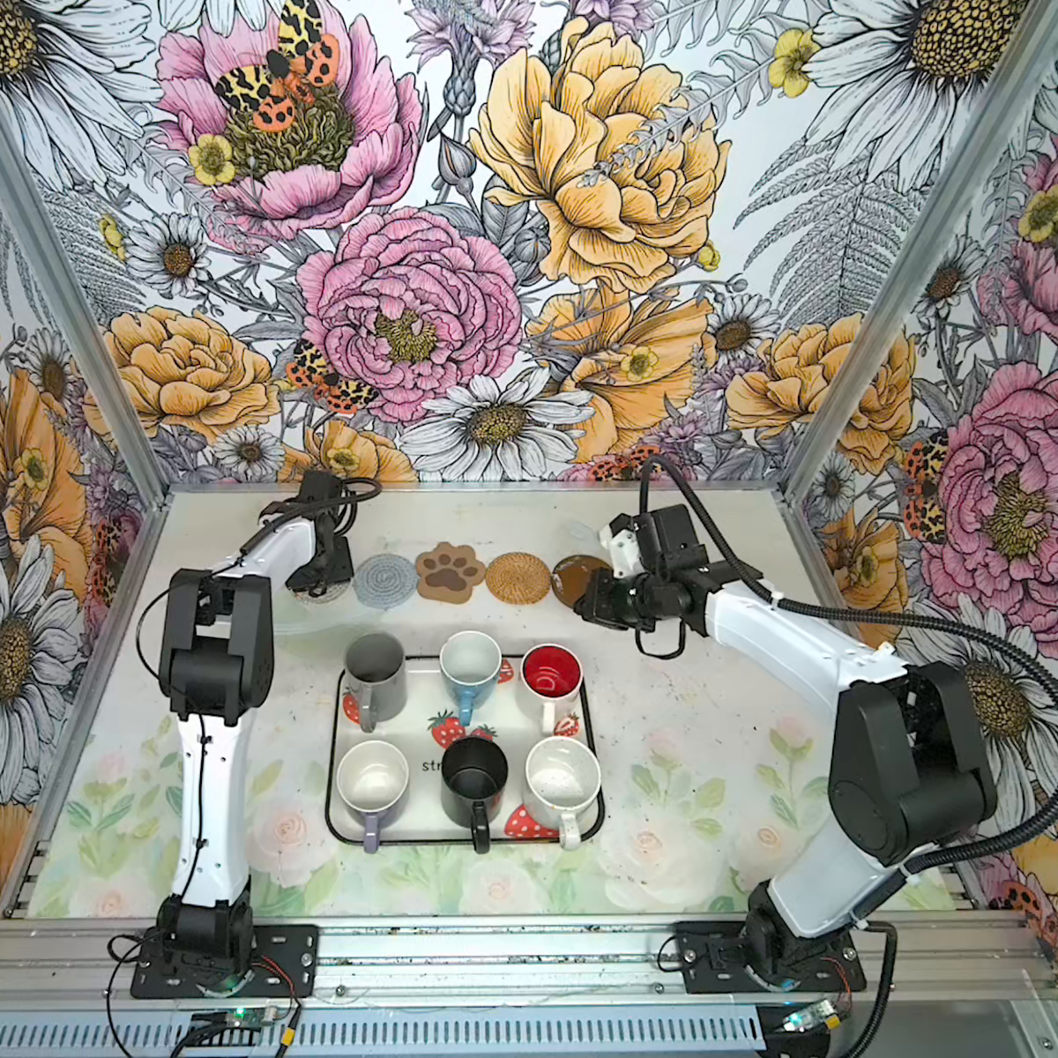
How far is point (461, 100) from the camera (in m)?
0.819
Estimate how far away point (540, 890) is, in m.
0.802
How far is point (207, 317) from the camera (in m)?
1.025
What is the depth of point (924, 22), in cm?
75.9
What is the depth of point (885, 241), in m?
0.947
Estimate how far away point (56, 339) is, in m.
0.988
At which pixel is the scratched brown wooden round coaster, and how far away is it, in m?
(571, 574), 1.120 m
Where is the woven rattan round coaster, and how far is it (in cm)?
(520, 579), 111.2 cm
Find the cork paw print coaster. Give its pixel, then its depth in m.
(443, 574), 1.119 m
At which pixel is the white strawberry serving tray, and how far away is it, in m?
(394, 782), 0.872 m
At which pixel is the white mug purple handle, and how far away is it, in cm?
(372, 776), 86.9 cm
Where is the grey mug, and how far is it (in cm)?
(368, 665), 90.4 cm
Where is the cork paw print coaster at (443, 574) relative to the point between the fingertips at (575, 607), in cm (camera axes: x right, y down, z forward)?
-18.4, -3.8, 18.8
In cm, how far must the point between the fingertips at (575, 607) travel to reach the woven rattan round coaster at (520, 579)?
19.2
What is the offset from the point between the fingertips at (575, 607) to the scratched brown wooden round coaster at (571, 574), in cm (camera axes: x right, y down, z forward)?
3.0, -3.8, 18.9
